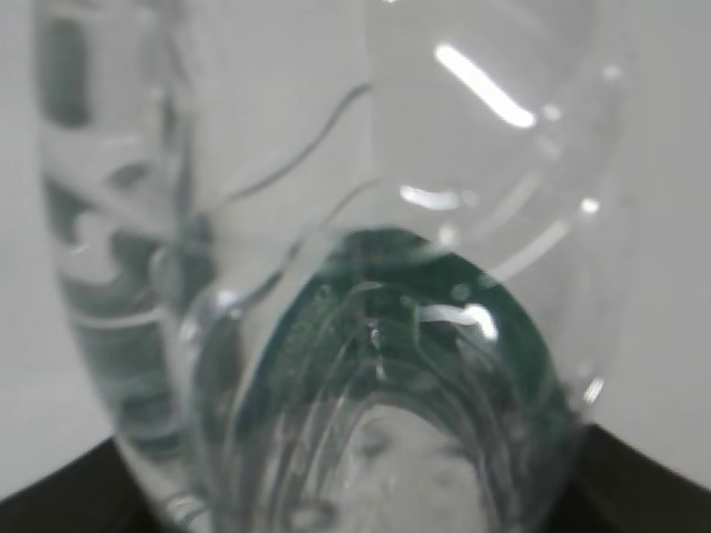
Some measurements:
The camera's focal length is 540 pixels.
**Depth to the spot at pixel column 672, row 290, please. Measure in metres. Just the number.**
0.34

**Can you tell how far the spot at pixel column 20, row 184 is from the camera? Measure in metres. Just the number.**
0.27

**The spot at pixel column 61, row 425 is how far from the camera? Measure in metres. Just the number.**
0.32

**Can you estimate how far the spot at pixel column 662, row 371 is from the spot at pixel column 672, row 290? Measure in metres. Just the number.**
0.05

